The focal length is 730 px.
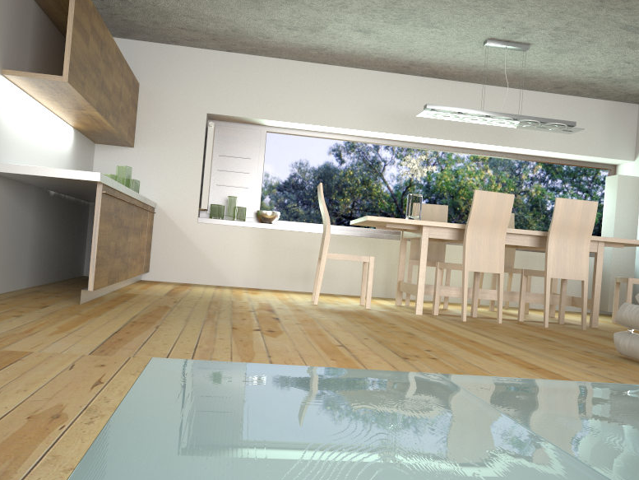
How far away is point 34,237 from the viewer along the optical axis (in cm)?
554

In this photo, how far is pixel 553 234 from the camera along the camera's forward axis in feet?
18.5

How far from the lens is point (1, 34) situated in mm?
4431

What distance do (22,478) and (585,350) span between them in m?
3.52

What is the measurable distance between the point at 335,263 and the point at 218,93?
2.17m

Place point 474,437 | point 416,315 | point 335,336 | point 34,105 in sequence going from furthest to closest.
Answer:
point 416,315 > point 34,105 > point 335,336 > point 474,437

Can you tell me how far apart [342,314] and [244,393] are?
3.09 meters

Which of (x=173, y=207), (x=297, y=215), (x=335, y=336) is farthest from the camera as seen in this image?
(x=297, y=215)

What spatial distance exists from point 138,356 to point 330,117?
5.46 metres

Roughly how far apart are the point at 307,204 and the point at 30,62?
376 cm

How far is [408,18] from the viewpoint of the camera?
6086 millimetres

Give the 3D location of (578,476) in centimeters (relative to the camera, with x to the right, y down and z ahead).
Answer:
(57, 52, 157)

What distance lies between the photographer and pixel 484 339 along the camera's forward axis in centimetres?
432

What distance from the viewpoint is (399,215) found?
27.5 ft

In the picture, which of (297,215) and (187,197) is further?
(297,215)

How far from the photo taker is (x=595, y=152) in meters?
8.21

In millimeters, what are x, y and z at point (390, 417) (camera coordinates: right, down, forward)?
(198, 494, 2025)

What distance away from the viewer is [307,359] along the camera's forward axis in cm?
299

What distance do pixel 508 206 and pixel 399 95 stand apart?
8.90 feet

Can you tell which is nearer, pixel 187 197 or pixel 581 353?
pixel 581 353

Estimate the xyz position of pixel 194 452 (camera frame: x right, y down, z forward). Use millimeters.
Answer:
(-263, 448, 1552)

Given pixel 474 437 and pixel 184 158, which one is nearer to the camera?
pixel 474 437

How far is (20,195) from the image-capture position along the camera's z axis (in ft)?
16.7
